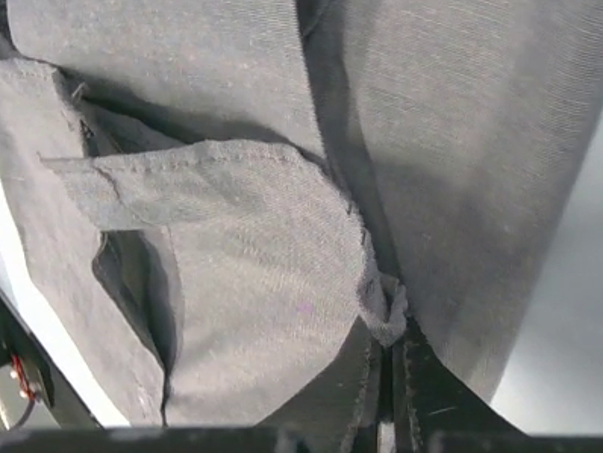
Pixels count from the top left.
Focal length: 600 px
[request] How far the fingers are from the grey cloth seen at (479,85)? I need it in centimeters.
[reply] That's about 6.0 centimetres.
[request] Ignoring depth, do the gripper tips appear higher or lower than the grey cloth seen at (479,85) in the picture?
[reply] The gripper tips are lower in the picture.
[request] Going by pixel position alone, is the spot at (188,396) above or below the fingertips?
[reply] The spot at (188,396) appears below the fingertips in the photo.
